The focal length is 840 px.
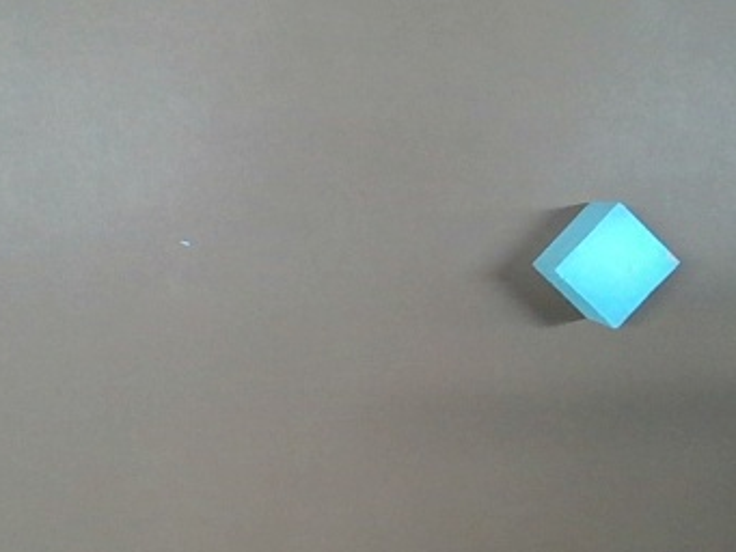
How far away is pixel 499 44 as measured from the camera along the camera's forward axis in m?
0.608

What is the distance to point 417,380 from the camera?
24.56 inches

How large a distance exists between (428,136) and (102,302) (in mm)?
266

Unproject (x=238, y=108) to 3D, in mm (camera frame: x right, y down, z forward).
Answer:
(-94, -120, 598)

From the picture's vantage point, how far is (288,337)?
61.4 cm

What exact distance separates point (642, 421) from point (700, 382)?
0.051 metres

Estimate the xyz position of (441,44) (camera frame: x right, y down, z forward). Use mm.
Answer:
(51, -164, 605)

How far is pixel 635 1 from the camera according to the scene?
2.010ft

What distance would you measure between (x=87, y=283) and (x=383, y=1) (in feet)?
0.965

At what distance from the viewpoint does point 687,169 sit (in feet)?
2.054

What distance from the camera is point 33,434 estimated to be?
1.987ft

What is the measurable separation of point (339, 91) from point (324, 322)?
0.547ft

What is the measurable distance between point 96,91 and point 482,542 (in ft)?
1.443

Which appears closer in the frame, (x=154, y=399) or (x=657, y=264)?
(x=657, y=264)

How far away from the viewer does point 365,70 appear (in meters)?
0.602

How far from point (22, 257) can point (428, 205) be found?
299 millimetres

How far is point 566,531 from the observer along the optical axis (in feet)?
2.105

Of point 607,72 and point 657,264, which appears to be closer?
point 657,264

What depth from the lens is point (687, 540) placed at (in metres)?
0.649

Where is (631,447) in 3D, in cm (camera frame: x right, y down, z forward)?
(19.5, 12.9, 64.0)
